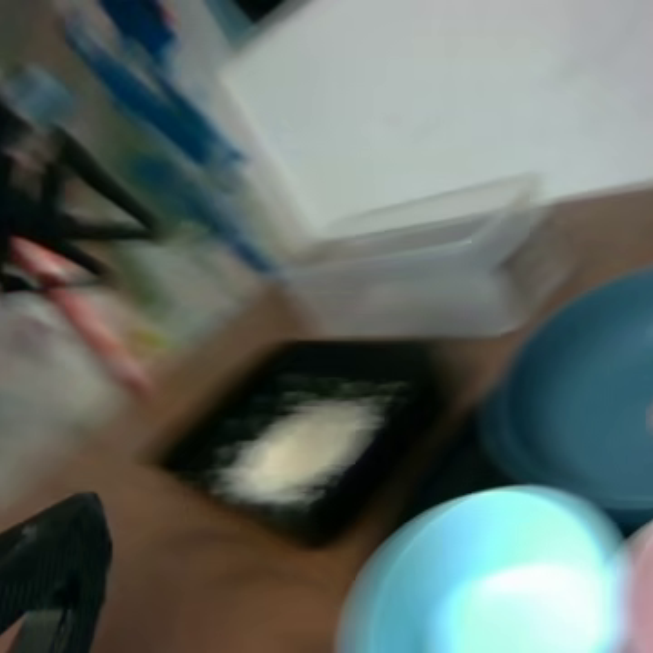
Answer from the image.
[request] Find the distance between the blue plate at (572,441) and the camera. Measure in centimeters. Answer in JSON.
[reply] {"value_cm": 35.7}
[request] left or right of the gripper, the blue plate at (572,441)? Answer in JSON.
[reply] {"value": "right"}
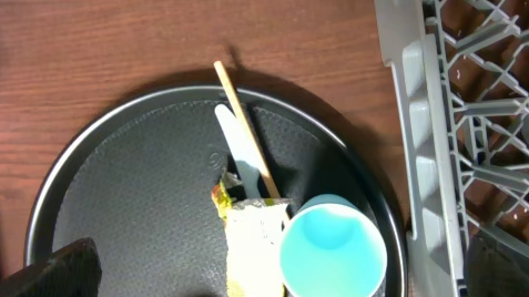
[request] Find the distance between the light blue cup at (333,248) and the camera. Measure in centimeters. Answer in JSON.
[reply] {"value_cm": 32.0}
[request] left or right of the gripper, the light blue cup at (333,248)? Answer in JSON.
[reply] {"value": "right"}
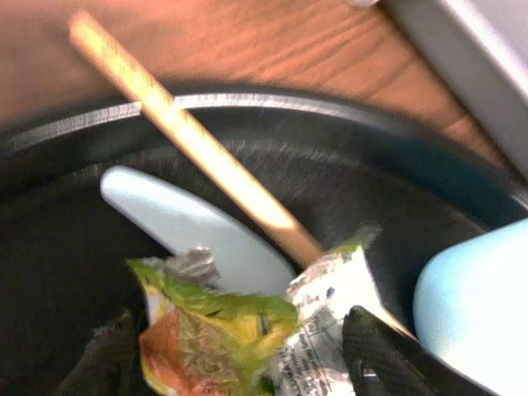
[request] Find the distance between the light blue cup at (502,292) and the camera. Measure in centimeters. Answer in JSON.
[reply] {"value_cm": 9.9}
[request] left or right of the gripper, the round black tray at (10,242)? Answer in JSON.
[reply] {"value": "left"}
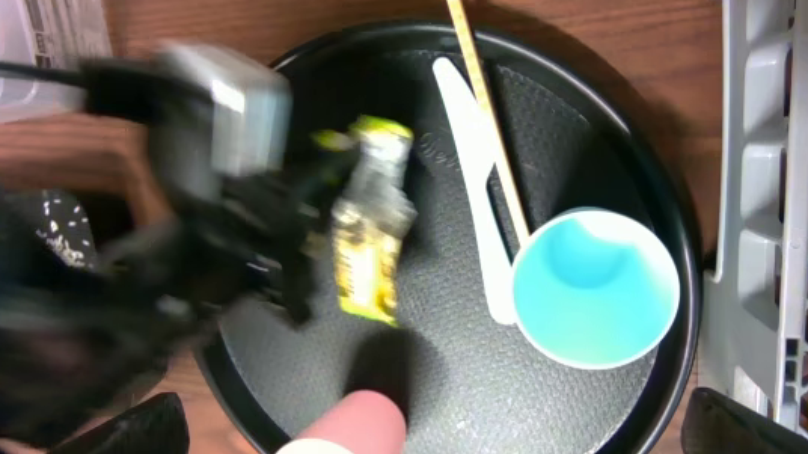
[request] Find the distance between the round tray at (534,430) and the camera. Measure in centimeters. Answer in JSON.
[reply] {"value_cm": 34.2}
[request] left or right of the gripper, the round tray at (534,430)? Answer in JSON.
[reply] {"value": "right"}
